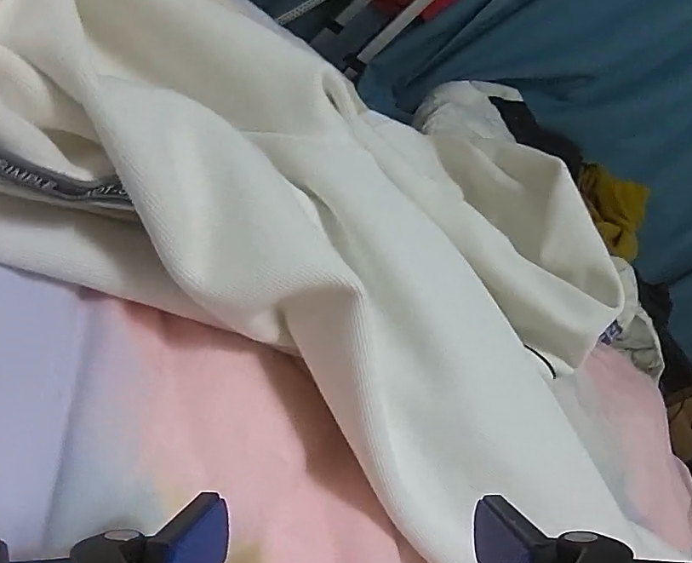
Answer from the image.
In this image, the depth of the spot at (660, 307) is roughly 145 cm.
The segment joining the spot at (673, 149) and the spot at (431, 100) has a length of 75 cm.
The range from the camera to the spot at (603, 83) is 157 cm.
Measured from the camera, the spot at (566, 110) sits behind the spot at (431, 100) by 23 cm.
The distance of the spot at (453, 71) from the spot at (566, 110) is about 32 cm.
